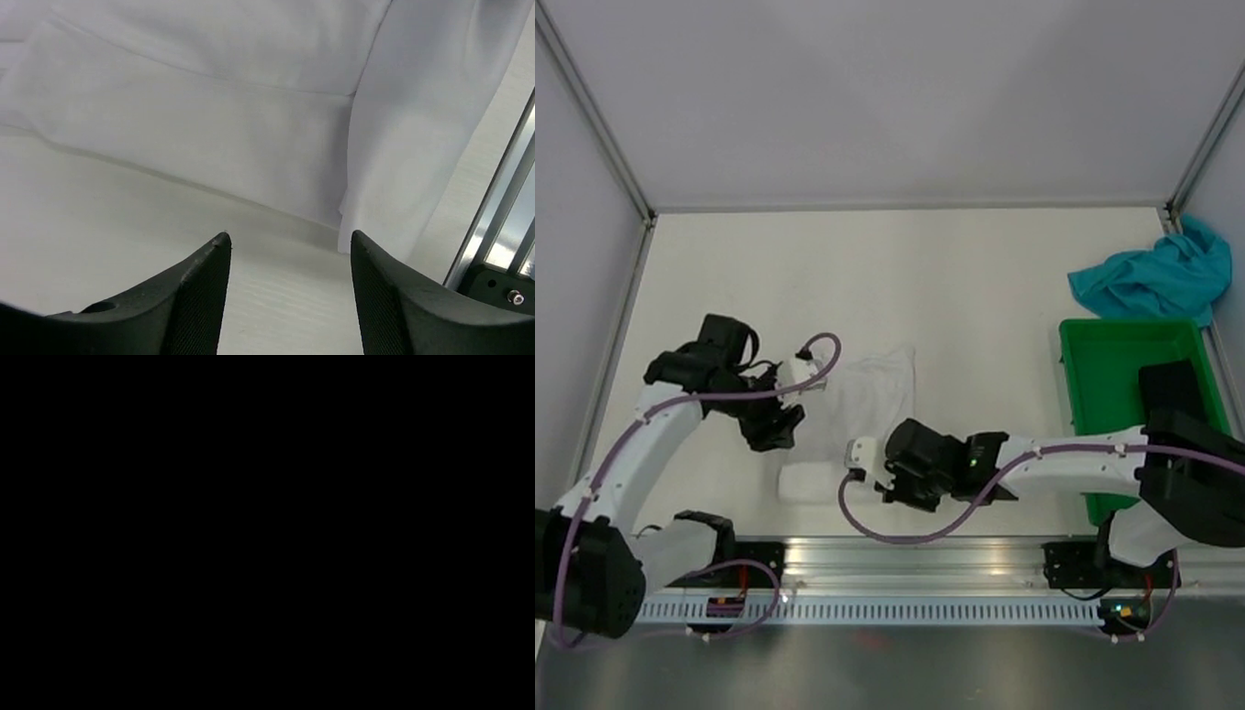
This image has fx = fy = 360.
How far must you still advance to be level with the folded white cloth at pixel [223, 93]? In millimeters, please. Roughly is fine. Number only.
117
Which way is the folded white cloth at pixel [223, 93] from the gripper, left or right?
left
